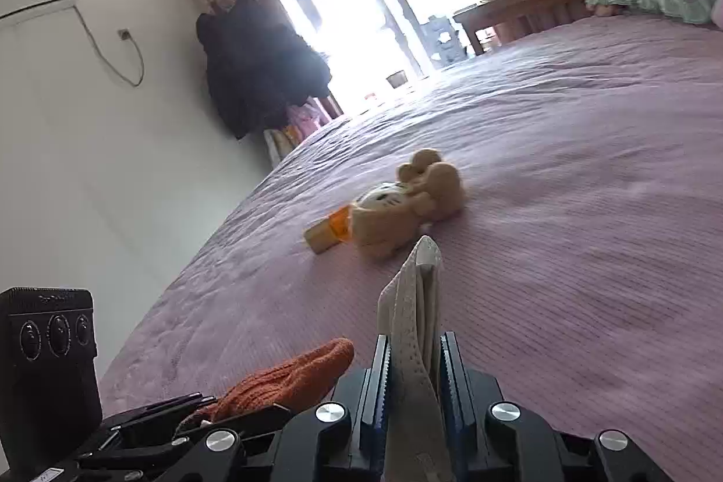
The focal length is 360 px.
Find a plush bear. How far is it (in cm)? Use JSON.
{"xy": [389, 215], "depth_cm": 32.0}
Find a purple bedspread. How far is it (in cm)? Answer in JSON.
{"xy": [661, 255], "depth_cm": 19.6}
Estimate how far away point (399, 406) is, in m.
0.110
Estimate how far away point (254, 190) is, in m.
1.071
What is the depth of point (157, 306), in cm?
63.6
